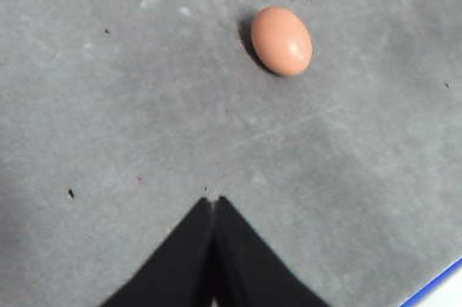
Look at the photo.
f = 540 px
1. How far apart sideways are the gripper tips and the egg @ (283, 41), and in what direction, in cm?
right 5.4 cm
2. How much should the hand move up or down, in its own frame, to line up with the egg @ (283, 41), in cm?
down 5.0 cm
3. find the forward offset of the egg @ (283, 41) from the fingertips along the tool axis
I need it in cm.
approximately 30.8 cm
